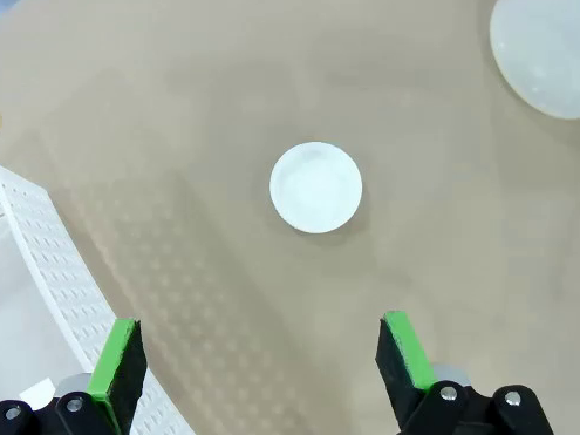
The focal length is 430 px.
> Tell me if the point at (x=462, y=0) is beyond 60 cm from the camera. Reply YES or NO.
NO
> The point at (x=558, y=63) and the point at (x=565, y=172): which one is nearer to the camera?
the point at (x=558, y=63)
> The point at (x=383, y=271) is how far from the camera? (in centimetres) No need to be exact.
around 25 cm
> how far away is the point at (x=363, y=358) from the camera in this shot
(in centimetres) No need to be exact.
around 24 cm
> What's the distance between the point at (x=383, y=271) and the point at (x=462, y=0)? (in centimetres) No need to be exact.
around 20 cm
